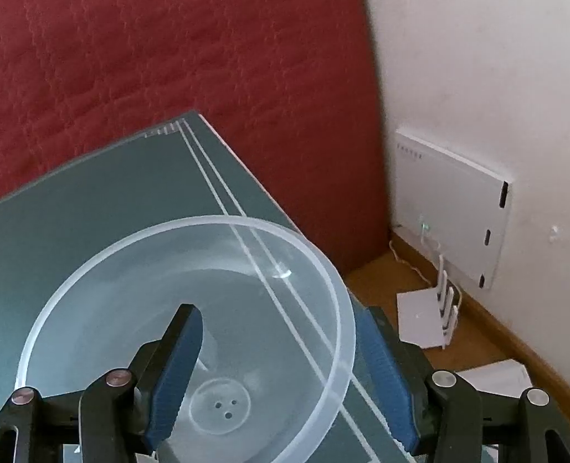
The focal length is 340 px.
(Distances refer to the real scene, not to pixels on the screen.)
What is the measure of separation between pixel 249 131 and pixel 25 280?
1.846 ft

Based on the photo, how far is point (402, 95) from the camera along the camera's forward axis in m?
0.75

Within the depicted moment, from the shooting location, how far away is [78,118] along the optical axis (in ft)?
1.90

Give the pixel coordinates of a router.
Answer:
[444,301]

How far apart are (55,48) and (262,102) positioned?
46.9cm

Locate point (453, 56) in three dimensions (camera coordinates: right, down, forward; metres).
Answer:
(0.337, -0.341, 0.553)

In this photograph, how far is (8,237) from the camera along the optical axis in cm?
40.0

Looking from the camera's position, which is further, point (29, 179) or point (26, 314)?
point (29, 179)

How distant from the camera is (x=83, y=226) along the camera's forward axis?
0.37 meters

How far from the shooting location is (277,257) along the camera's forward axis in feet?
0.73

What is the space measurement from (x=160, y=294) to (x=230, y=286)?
0.05m

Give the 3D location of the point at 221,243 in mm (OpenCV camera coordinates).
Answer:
(-46, 9, 249)

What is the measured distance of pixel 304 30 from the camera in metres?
0.67

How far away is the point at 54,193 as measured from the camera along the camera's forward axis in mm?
493

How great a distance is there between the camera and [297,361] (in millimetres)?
176

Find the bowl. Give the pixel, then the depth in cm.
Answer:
(333, 279), 16.9 cm

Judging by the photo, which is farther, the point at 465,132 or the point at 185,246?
the point at 465,132

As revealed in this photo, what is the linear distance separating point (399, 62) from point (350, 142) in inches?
9.71

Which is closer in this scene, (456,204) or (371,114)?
(456,204)
